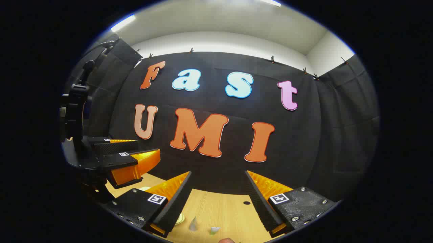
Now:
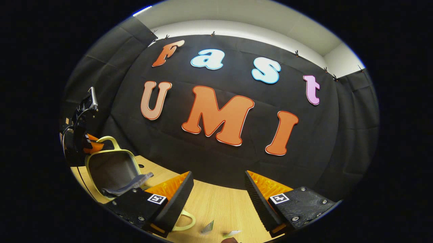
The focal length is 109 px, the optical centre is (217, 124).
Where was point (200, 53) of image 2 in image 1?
[180, 75]
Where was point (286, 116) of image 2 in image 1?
[260, 127]
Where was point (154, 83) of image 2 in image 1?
[143, 107]
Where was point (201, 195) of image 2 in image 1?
[193, 200]
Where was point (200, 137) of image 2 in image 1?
[185, 152]
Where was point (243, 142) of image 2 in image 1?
[222, 154]
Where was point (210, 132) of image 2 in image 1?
[194, 147]
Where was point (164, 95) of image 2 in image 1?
[152, 118]
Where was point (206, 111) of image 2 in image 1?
[188, 130]
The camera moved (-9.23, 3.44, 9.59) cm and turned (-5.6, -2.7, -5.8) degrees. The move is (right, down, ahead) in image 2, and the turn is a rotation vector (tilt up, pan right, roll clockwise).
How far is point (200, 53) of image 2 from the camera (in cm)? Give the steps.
Match in image 1: (180, 75)
Lens distortion: too large to triangulate
Estimated depth ≈ 60.7 cm
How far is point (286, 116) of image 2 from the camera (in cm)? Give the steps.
Match in image 1: (260, 127)
Lens distortion: too large to triangulate
Estimated depth ≈ 54.5 cm
